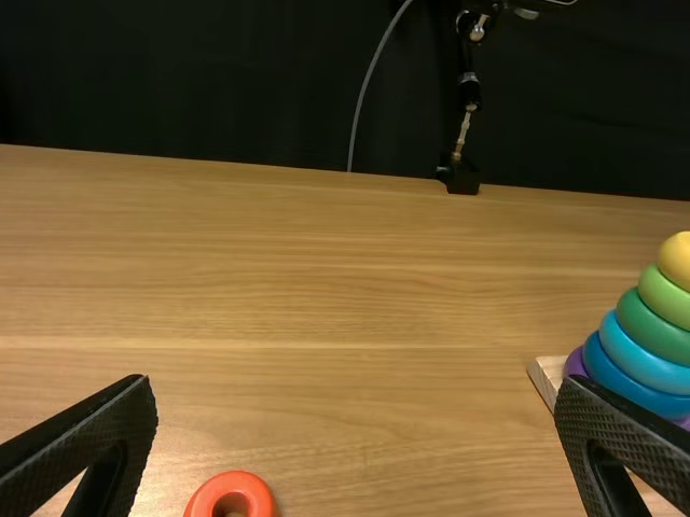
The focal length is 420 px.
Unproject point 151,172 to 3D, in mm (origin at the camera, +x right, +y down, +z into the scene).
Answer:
(-248, -105, 527)

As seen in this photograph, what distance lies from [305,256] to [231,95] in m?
0.327

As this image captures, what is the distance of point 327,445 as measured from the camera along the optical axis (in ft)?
0.814

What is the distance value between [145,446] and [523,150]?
77.8 centimetres

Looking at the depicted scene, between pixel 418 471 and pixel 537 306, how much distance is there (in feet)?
0.728

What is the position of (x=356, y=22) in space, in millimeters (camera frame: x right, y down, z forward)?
(11, -322, 575)

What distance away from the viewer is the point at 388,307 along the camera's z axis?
36.7 cm

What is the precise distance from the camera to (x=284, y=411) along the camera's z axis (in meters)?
0.264

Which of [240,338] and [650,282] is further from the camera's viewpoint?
[240,338]

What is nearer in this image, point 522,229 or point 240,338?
point 240,338

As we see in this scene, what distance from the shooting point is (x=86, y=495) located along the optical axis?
62 mm

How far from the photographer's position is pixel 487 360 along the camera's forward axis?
327 mm

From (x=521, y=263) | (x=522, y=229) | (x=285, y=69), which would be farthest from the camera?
(x=285, y=69)

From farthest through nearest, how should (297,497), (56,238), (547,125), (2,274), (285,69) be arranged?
(547,125) → (285,69) → (56,238) → (2,274) → (297,497)

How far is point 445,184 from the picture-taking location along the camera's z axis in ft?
2.021

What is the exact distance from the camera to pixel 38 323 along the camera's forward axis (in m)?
0.295

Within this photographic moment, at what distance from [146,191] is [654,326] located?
1.613 feet

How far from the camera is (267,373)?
28.8 centimetres

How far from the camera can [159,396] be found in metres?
0.260

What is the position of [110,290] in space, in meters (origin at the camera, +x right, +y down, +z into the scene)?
(-0.191, 0.027, 0.335)

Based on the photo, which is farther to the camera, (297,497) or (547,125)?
(547,125)

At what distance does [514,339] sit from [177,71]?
550 mm

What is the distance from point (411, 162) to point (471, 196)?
13.2 centimetres
